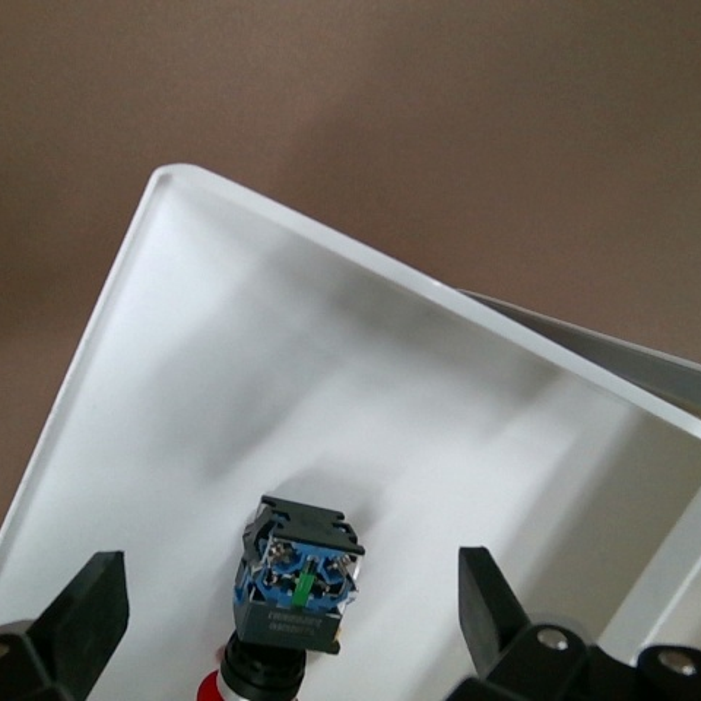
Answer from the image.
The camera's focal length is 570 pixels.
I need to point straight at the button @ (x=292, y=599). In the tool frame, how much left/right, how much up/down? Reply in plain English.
The sideways and vertical offset from the gripper's axis to the button @ (x=292, y=599) is 1 millimeter to the left and 27 millimeters down.
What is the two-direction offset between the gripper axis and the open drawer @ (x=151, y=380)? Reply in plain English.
Go 48 millimeters to the left and 48 millimeters up.
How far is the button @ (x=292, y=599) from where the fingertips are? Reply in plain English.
Distance is 36 millimeters.
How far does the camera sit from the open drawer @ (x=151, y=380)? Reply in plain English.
Approximately 186 millimeters.
